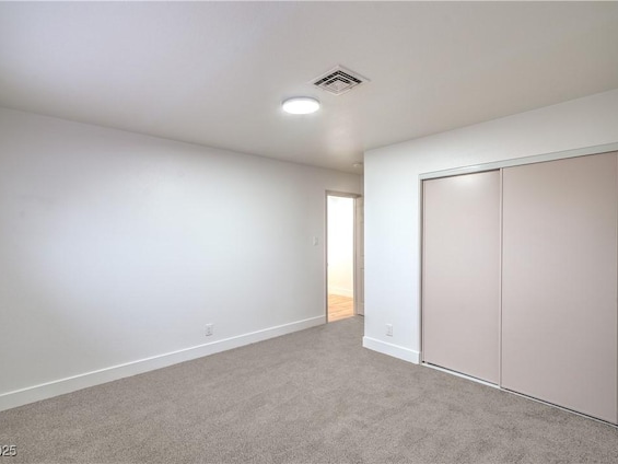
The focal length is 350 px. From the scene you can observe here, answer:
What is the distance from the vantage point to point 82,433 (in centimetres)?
244

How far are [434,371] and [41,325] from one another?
3.67 m

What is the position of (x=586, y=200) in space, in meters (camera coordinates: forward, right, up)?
(2.69, 2.13, 0.24)

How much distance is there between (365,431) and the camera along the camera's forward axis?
2470 millimetres

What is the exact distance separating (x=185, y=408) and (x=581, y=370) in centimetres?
311

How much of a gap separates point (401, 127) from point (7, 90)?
3.14 m

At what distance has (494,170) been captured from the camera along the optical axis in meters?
3.22

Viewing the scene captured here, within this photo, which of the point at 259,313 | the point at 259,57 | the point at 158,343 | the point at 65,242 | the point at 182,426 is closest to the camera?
the point at 259,57

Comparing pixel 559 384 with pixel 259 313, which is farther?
pixel 259 313

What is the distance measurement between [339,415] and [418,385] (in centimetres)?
94

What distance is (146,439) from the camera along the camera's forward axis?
2.38 m

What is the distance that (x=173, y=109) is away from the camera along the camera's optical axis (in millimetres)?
2833

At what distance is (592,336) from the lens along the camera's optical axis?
104 inches

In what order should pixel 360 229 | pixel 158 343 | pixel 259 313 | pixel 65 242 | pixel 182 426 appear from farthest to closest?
pixel 360 229, pixel 259 313, pixel 158 343, pixel 65 242, pixel 182 426

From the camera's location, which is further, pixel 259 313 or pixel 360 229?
pixel 360 229

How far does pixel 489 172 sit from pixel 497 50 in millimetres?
1516

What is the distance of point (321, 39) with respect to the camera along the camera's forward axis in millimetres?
1818

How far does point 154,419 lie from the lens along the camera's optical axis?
262 cm

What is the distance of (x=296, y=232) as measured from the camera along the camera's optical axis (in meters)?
5.03

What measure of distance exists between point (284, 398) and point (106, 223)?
2.31 meters

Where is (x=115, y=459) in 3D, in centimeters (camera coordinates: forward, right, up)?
(217, -122, -143)

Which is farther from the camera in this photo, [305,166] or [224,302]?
[305,166]

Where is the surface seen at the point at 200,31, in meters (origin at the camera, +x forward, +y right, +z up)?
(1.73, -0.54, 1.00)
